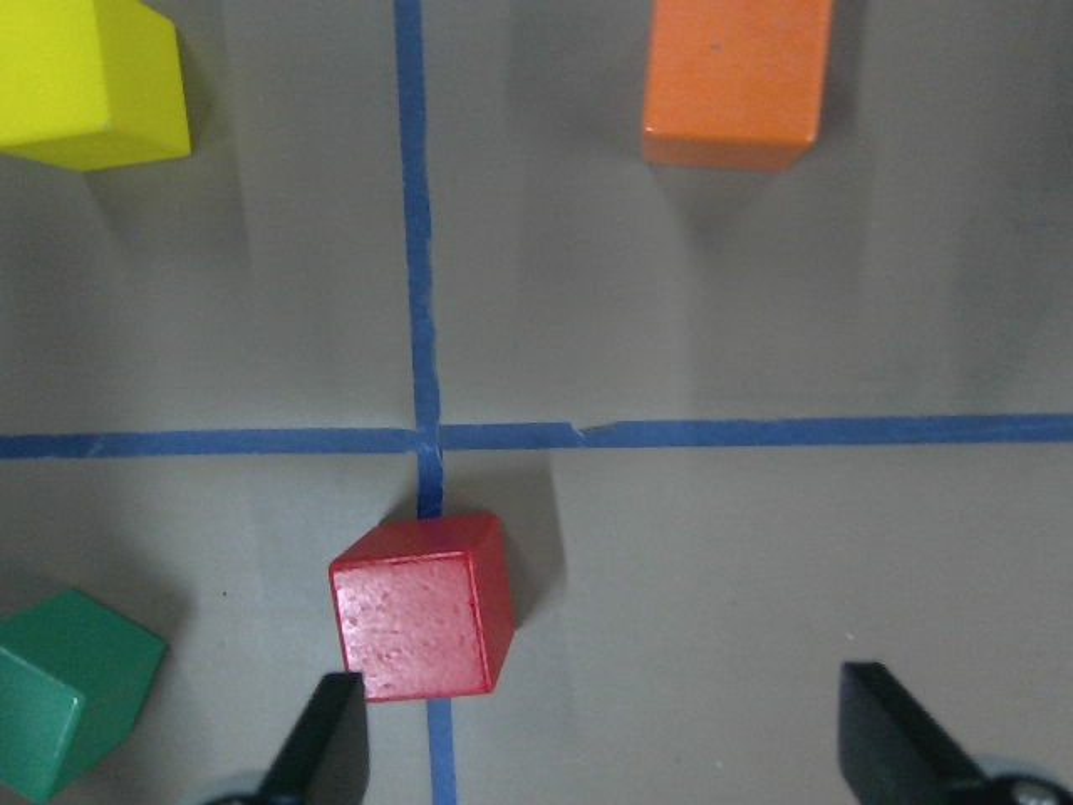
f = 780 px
Query: If the yellow cube at (91, 76) and the red block at (419, 587) were packed in a box in reverse order from how the photo shows them, which side would the yellow cube at (91, 76) be on, right or left?
Result: Right
Query: In a selfie-style mirrored version of this photo, is the yellow cube at (91, 76) on the left side?
Result: No
Query: Which direction, left or right as seen by the camera, moves the red block at (419, 587) horizontally farther from the green cube at (79, 663)?
Result: Right
